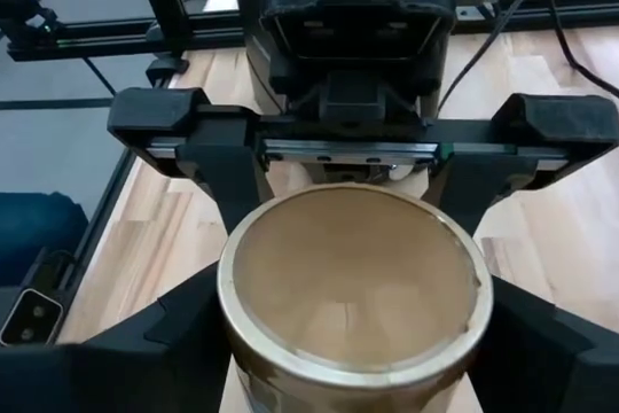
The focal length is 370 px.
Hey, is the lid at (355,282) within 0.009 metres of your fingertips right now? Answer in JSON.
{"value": false}
